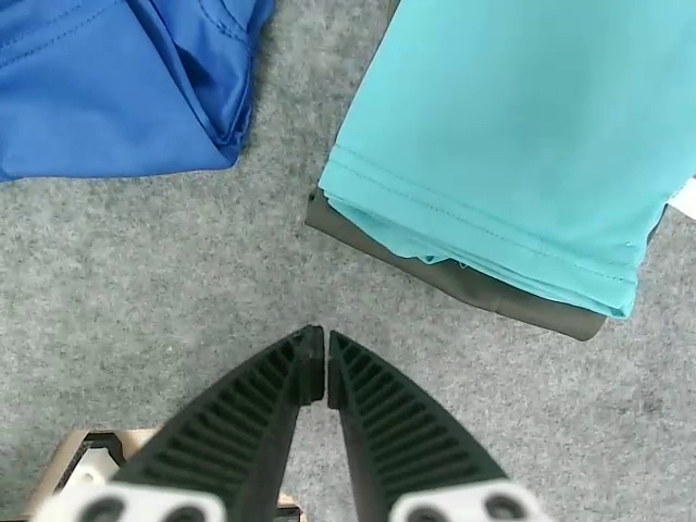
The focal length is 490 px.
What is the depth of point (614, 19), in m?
0.182
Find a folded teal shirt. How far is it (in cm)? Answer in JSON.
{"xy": [522, 143], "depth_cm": 19.8}
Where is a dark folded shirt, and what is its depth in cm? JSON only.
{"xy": [468, 285], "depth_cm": 23.9}
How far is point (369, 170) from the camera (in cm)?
19.8
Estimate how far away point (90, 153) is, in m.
0.207
